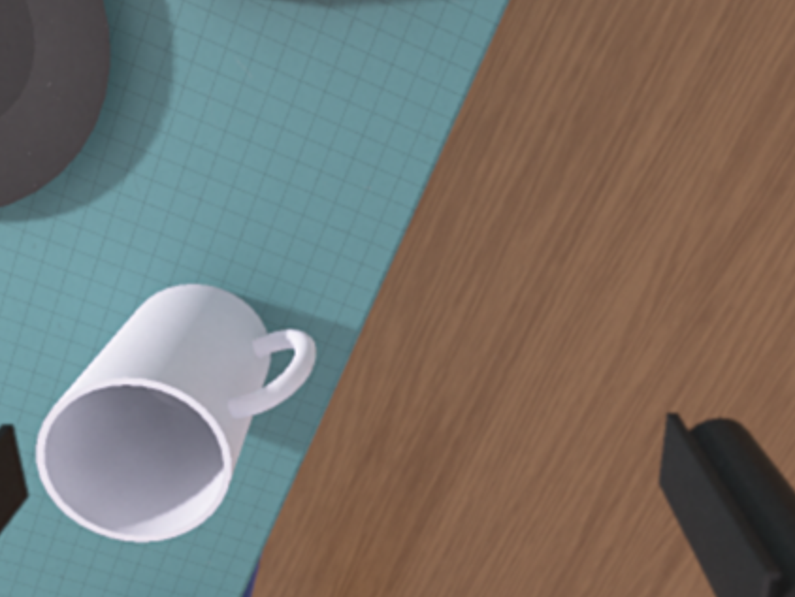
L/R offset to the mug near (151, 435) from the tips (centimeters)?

Left by 13.3 cm

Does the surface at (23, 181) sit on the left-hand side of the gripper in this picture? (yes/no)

Yes

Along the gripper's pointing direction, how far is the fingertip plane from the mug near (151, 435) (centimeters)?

25.6 cm

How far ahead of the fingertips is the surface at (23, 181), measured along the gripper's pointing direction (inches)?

11.1 in

